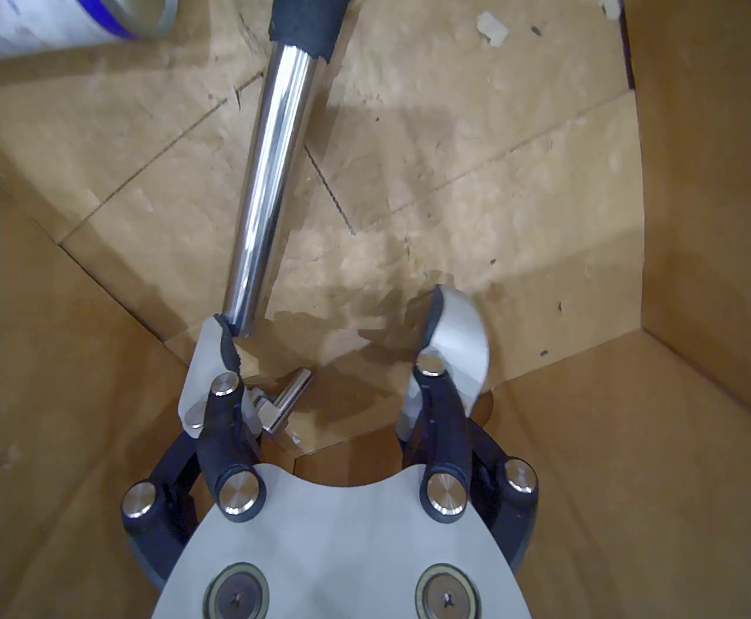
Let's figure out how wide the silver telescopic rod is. Approx. 1.4 centimeters
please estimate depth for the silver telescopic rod Approx. 7.9 centimeters
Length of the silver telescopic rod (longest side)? Approx. 10.4 centimeters
